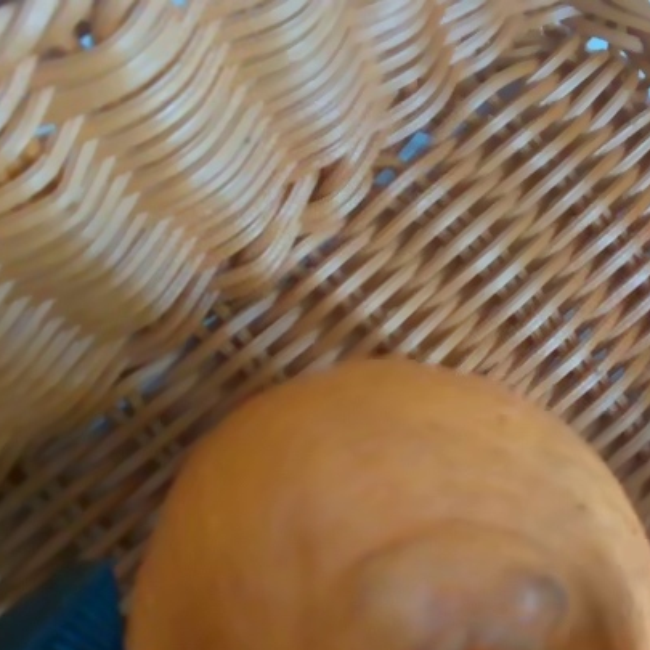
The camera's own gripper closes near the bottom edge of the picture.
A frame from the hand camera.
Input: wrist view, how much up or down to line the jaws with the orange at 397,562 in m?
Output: 0.017 m up
